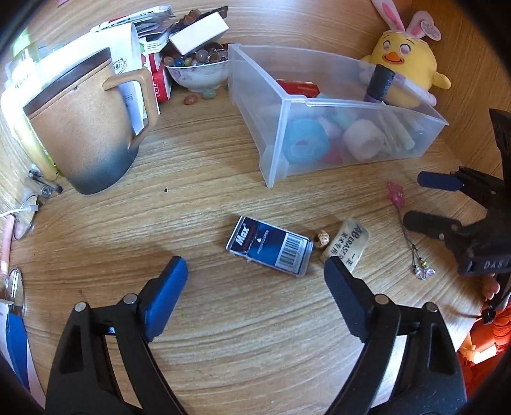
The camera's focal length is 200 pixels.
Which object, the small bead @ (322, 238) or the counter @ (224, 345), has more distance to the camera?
Farther: the small bead
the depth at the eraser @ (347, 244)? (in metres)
Estimated at 0.122 m.
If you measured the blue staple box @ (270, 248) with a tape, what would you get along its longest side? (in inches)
Best guess, 2.1 in.
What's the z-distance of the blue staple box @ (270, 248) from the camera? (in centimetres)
12.3 cm.
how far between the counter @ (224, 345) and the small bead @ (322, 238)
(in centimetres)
Estimated: 9.5 cm.
